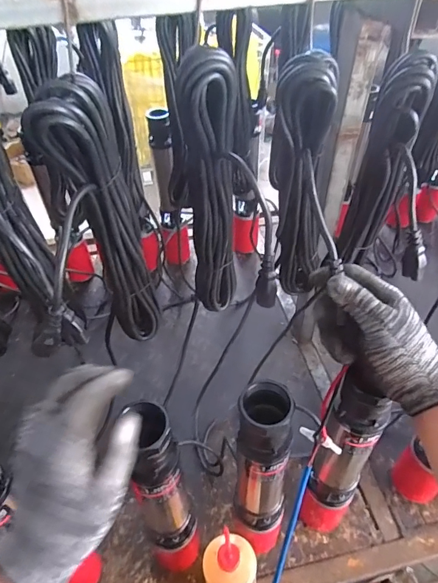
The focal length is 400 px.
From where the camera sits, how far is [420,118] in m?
0.419

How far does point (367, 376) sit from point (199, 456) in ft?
1.655

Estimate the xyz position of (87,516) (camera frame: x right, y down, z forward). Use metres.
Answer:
(-0.100, 0.172, 0.304)

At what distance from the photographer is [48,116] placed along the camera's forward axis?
1.110 feet

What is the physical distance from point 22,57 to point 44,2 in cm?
31.9

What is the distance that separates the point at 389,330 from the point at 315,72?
24.9 cm

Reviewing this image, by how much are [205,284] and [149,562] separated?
1.623 feet

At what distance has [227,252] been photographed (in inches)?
21.09

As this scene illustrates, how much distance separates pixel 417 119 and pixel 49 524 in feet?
1.624

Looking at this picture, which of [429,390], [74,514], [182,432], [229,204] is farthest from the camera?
[182,432]

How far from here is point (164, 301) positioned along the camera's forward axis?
1.108 m

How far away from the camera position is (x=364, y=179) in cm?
52.4

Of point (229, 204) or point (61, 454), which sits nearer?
point (61, 454)

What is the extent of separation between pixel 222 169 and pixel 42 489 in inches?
13.32

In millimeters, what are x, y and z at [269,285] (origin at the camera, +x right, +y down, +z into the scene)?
(55, -7, 431)

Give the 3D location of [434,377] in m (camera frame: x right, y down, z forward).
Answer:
(0.187, 0.075, 0.347)

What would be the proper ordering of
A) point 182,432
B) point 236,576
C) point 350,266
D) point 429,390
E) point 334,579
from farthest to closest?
1. point 182,432
2. point 334,579
3. point 236,576
4. point 350,266
5. point 429,390

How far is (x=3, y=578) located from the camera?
29.8cm

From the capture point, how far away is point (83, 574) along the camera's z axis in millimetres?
649

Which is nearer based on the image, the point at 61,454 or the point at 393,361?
the point at 61,454

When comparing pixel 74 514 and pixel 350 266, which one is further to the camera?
pixel 350 266

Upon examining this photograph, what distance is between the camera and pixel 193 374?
97.4 centimetres

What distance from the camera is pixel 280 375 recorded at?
906 mm
